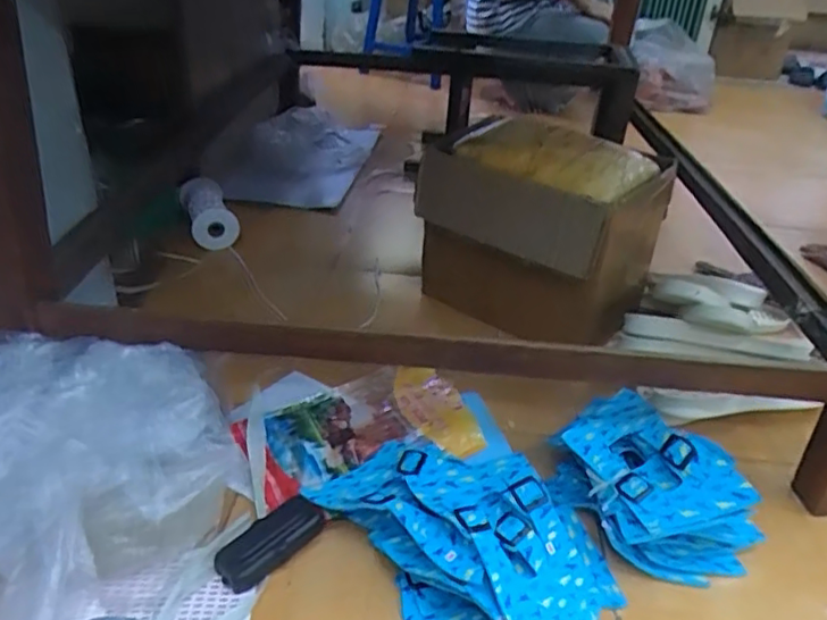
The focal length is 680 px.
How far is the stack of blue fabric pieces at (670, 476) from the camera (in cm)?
72.5
